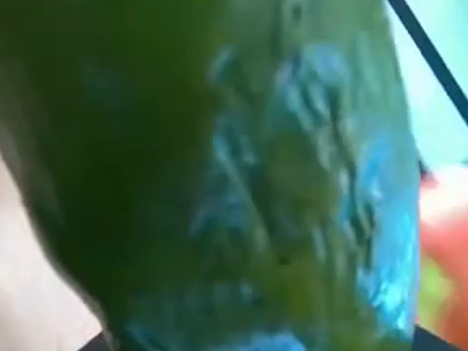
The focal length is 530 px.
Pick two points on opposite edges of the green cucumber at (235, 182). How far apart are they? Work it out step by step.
True size: about 4.6 cm
Edge pixels: (55, 267), (407, 102)
Apparent size = sqrt((407 - 55)^2 + (267 - 102)^2) = 389 px
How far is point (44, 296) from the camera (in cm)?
24.4
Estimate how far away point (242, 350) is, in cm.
6.6
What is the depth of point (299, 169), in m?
0.058
